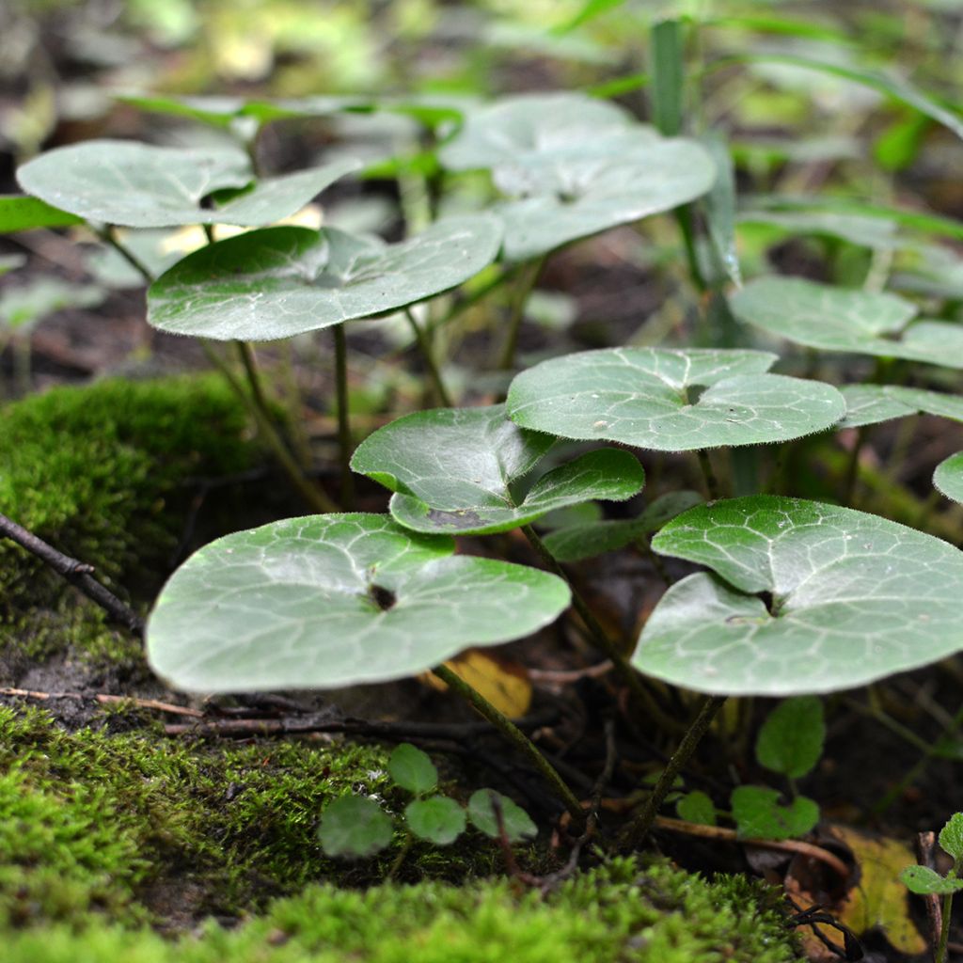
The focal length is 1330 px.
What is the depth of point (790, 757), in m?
0.25
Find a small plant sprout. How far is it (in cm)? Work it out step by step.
Location: (418, 813)
Edges: (323, 817), (523, 810)
Size in the image = sqrt((523 - 323)^2 + (817 - 810)^2) = 200 px
Actual size ≈ 3.1 cm
Depth = focal length * actual size / size in the image = 1330 * 3.1 / 200 = 20.6 cm
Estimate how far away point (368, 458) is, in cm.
23.2
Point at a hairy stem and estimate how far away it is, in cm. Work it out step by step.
Location: (344, 415)
Edges: (338, 324), (348, 508)
Size in the image = sqrt((348 - 338)^2 + (508 - 324)^2) = 184 px
Actual size ≈ 3.9 cm
Depth = focal length * actual size / size in the image = 1330 * 3.9 / 184 = 28.2 cm
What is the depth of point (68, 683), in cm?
24.3
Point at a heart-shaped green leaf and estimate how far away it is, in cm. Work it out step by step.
Location: (335, 607)
Edges: (150, 621), (566, 587)
Size in the image = sqrt((566 - 150)^2 + (621 - 587)^2) = 417 px
Actual size ≈ 6.3 cm
Depth = focal length * actual size / size in the image = 1330 * 6.3 / 417 = 20.1 cm
